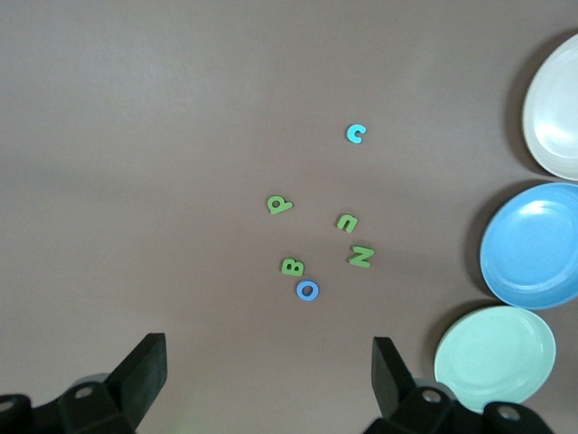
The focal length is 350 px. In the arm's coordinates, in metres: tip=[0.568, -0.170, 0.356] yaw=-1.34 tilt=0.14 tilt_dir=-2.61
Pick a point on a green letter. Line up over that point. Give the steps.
Green letter: at (292, 267)
Spot straight below the gripper: (273, 210)
Error right in the image ≈ 0.024 m
Error up in the image ≈ -0.089 m
Image right, in the arm's axes = (cos(yaw), sin(yaw)) = (cos(-1.34), sin(-1.34)) = (0.229, -0.973)
Image up, in the arm's axes = (-sin(yaw), cos(yaw)) = (0.973, 0.229)
Move = error right · image right + error up · image up = 0.024 · (0.229, -0.973) + (-0.089) · (0.973, 0.229) = (-0.081, -0.044) m
Goal = tip + move = (0.568, -0.170) + (-0.081, -0.044) = (0.487, -0.214) m
Length of the move = √((-0.081)² + (-0.044)²) = 0.092 m
Lined up before the move (within 0.02 m)? 0.092 ≥ 0.02, so no
